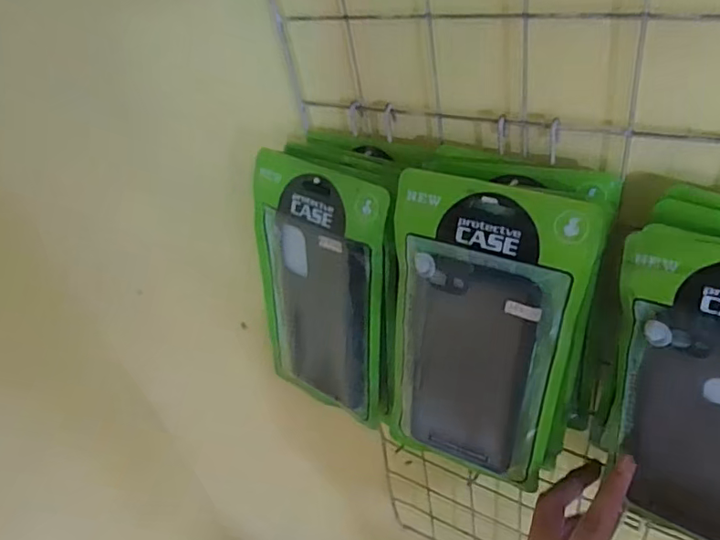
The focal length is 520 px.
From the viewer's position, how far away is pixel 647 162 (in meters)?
0.27

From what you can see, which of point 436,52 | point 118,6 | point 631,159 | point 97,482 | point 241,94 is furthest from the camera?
point 97,482

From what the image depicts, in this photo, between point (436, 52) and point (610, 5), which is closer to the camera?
point (610, 5)

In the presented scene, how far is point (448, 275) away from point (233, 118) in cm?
68.9

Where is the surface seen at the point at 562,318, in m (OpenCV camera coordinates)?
(0.112, 0.027, 0.278)

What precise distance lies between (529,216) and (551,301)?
4.9 cm

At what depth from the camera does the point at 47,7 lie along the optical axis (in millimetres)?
568

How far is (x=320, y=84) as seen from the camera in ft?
1.21

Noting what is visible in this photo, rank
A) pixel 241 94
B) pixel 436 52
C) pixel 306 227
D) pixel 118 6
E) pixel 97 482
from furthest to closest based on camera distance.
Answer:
pixel 97 482 > pixel 241 94 > pixel 118 6 > pixel 306 227 > pixel 436 52

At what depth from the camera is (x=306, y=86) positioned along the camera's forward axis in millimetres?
378

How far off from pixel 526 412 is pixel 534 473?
53 millimetres

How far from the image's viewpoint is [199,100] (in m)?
0.82

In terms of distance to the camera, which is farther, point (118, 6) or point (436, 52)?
point (118, 6)

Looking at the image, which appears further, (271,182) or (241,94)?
(241,94)

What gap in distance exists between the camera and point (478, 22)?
0.925 feet

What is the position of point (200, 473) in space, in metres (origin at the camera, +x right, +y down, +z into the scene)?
(-0.384, 0.494, 1.299)

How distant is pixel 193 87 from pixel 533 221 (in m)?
0.67

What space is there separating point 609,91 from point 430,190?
0.11 metres

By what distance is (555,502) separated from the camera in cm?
34.5

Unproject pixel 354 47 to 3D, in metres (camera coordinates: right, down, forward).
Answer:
(-0.003, -0.142, 0.334)

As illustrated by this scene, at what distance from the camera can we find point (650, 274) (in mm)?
256

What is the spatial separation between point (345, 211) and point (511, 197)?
0.11 metres

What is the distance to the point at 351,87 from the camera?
0.35m
